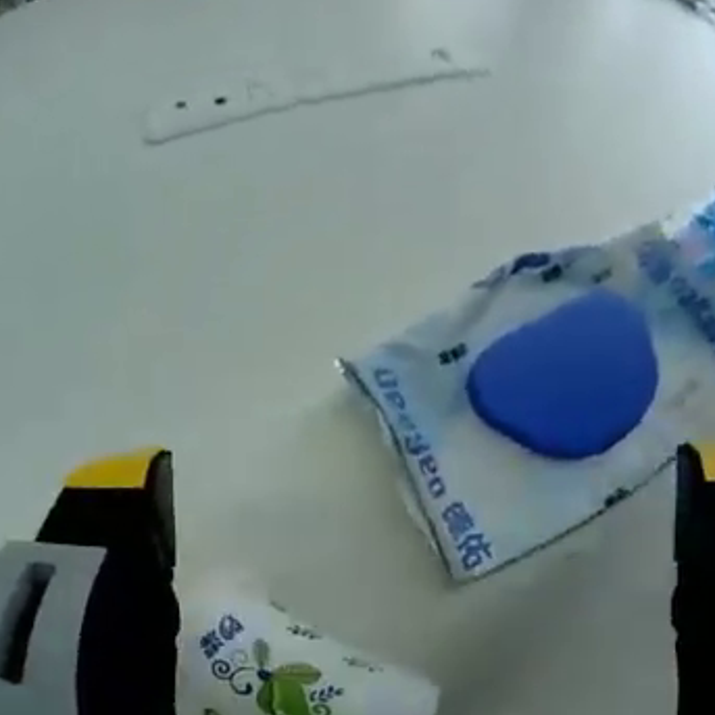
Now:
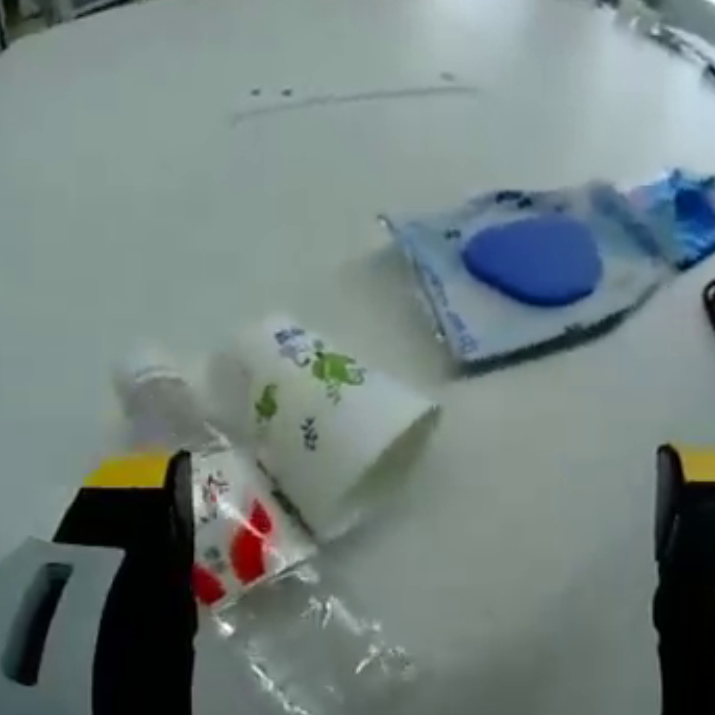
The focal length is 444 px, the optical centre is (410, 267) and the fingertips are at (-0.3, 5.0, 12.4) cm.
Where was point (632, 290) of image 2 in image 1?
[692, 408]
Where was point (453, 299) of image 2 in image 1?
[453, 476]
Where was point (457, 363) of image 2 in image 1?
[458, 581]
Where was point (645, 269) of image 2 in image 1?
[706, 368]
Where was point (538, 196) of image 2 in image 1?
[570, 258]
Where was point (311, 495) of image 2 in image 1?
out of view
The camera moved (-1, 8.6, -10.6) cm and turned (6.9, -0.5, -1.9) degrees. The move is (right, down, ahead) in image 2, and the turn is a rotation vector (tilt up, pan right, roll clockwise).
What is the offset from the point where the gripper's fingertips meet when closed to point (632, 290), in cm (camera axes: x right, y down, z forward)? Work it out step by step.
Match in image 1: (692, 408)
Lens distortion: too large to triangulate
Depth by eye ≈ 28.6 cm
Right of the camera ≈ 15.7 cm
Down from the camera ≈ 1.7 cm
From the fingertips = (right, down, depth) − fingertips = (15.7, 1.7, 28.6) − (-0.3, 5.0, 12.4) = (16.0, -3.3, 16.2) cm
Is that point where the fingertips would close? no
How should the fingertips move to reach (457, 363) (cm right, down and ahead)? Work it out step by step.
Match in image 1: (458, 581)
Lens distortion: too large to triangulate
Depth by eye ≈ 24.1 cm
Right of the camera = (x − centre x) × depth ÷ focal length = (457 − 410) × 24.1 ÷ 444 = 2.6 cm
Down from the camera = (y − centre y) × depth ÷ focal length = (363 − 267) × 24.1 ÷ 444 = 5.2 cm
From the fingertips = (right, down, depth) − fingertips = (2.6, 5.2, 24.1) − (-0.3, 5.0, 12.4) = (2.9, 0.2, 11.7) cm
Is that point where the fingertips would close? no
